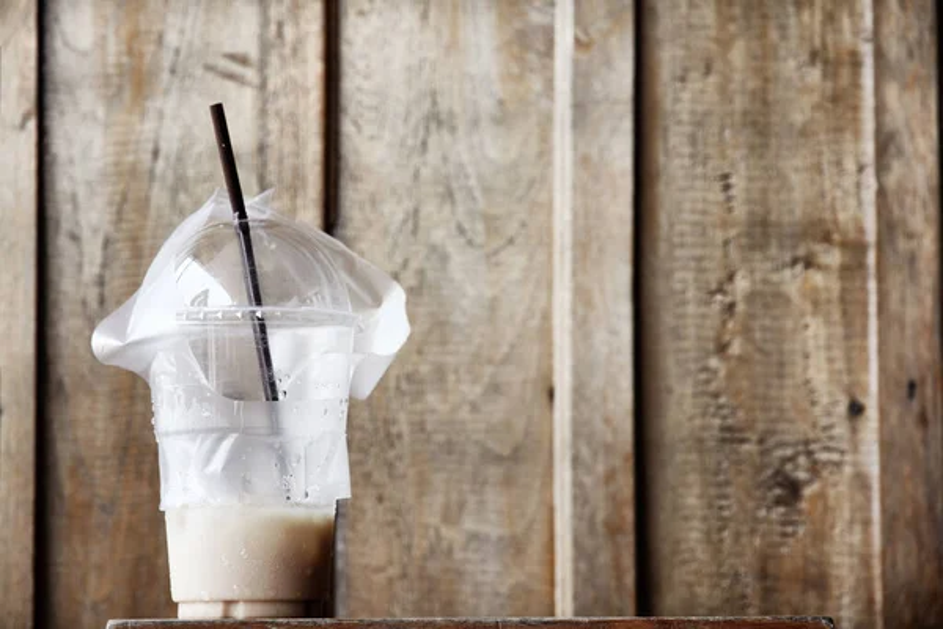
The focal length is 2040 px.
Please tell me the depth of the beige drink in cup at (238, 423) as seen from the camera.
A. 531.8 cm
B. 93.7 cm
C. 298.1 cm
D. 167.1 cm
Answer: B
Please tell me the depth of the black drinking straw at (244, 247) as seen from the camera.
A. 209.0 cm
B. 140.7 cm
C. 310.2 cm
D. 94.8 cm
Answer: D
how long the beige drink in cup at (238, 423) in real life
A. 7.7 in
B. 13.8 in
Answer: A
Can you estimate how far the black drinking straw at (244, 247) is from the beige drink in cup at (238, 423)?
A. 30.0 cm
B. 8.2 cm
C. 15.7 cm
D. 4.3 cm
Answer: B
